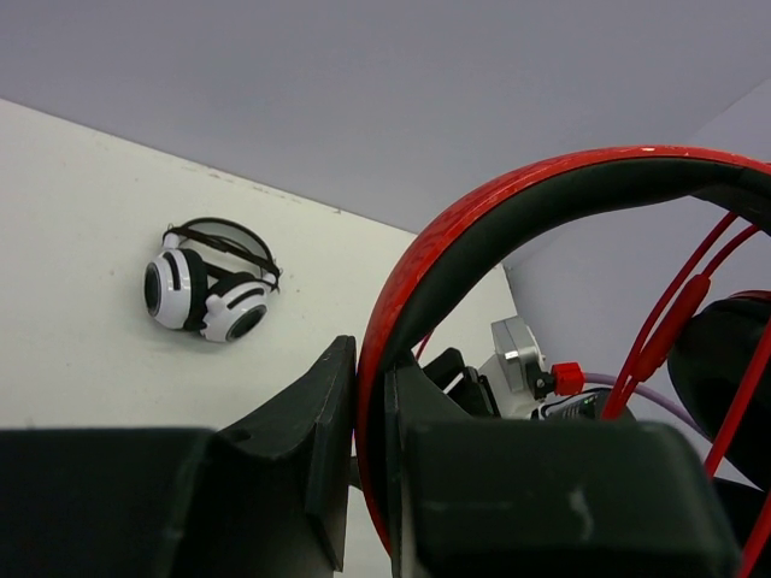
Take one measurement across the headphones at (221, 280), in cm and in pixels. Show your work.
True size: about 13.7 cm
Endpoints: (152, 260), (265, 294)
Apparent size = sqrt((265 - 152)^2 + (294 - 260)^2) = 118 px
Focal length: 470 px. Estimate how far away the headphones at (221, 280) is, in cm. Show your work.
Depth = focal length * true size / apparent size = 470 * 13.7 / 118 = 54.6 cm
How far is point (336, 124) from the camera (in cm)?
73.9
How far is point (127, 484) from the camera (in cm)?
3.2
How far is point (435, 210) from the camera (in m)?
0.938
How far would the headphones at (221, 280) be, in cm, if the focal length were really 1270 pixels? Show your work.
Depth = focal length * true size / apparent size = 1270 * 13.7 / 118 = 147.4 cm
